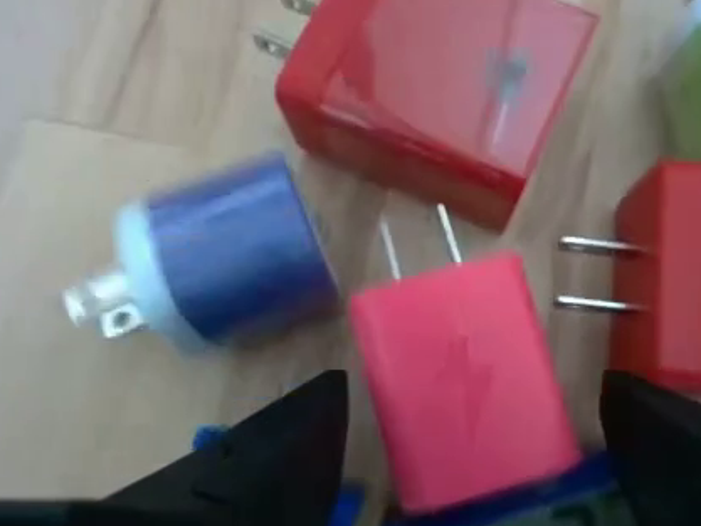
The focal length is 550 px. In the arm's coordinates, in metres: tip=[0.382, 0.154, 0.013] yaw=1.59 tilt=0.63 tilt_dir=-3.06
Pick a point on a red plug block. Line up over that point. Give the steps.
Red plug block: pixel (424, 83)
Where the gripper would land: (473, 391)
Gap right in the image ≈ -0.010 m
Gap up in the image ≈ 0.055 m
Image right, in the arm's axes = (cos(yaw), sin(yaw)) = (cos(1.59), sin(1.59)) = (-0.019, 1.000)
Image up, in the arm's axes = (-sin(yaw), cos(yaw)) = (-1.000, -0.019)
Move = gap right × image right + gap up × image up = -0.010 × (-0.019, 1.000) + 0.055 × (-1.000, -0.019) = (-0.055, -0.011) m
New position = tip + move = (0.382, 0.154) + (-0.055, -0.011) = (0.327, 0.143) m
Distance to move = √((-0.055)² + (-0.011)²) = 0.056 m
Lined up already (within 0.02 m)? 0.056 ≥ 0.02, so no
